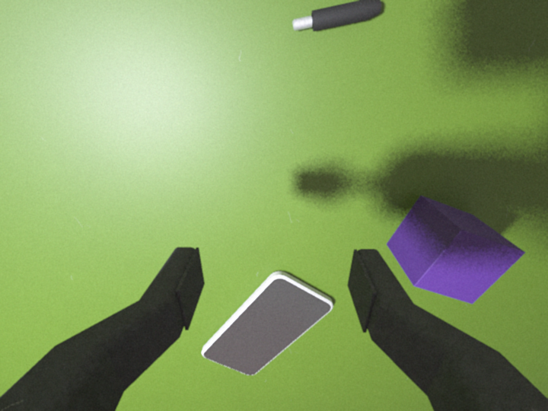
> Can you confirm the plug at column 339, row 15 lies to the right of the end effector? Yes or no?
yes
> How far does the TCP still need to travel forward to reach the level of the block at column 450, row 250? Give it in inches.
2 in
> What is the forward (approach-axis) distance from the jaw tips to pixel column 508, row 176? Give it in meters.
0.10 m
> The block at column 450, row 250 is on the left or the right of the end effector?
right
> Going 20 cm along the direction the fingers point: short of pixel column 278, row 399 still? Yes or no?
no
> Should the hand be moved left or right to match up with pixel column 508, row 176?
right
